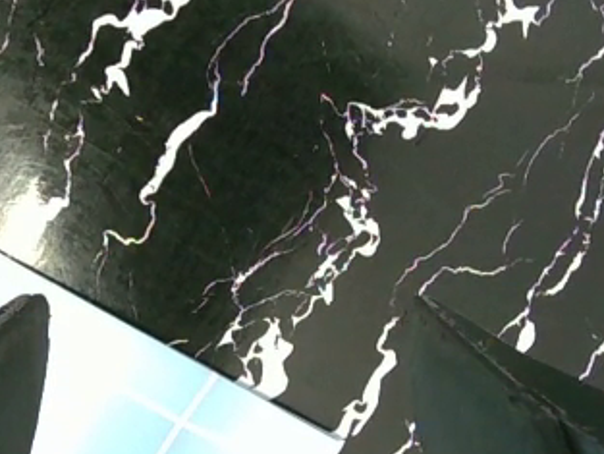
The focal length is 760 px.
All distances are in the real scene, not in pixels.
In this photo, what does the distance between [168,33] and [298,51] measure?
57 mm

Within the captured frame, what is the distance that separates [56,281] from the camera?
324mm

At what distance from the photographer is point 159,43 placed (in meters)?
0.315

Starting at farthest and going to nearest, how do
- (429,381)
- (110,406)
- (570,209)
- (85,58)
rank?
(570,209)
(110,406)
(85,58)
(429,381)

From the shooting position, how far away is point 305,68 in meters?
0.333

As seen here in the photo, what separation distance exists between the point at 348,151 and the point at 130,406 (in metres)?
0.153

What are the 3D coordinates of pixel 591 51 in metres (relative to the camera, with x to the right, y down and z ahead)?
(0.136, -0.083, 0.367)

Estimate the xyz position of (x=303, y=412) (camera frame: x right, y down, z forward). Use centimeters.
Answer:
(0.0, 8.9, 36.6)

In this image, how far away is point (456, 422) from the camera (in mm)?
119

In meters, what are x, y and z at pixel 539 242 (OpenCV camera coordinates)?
(0.115, 0.007, 0.380)

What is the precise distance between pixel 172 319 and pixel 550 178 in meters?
0.192

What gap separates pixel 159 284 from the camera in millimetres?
335

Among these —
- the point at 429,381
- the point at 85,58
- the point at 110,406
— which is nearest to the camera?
the point at 429,381

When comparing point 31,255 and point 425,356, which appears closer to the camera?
point 425,356

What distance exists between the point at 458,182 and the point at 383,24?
0.269 ft

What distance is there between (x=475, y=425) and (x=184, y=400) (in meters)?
0.257

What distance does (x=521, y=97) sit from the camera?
0.362 m

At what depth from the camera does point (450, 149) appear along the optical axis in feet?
1.176

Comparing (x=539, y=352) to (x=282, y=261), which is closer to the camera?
(x=282, y=261)

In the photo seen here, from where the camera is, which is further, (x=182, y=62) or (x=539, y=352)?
(x=539, y=352)

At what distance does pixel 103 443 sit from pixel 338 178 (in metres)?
0.162

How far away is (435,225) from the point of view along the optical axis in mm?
364

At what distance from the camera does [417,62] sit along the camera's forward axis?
13.61 inches
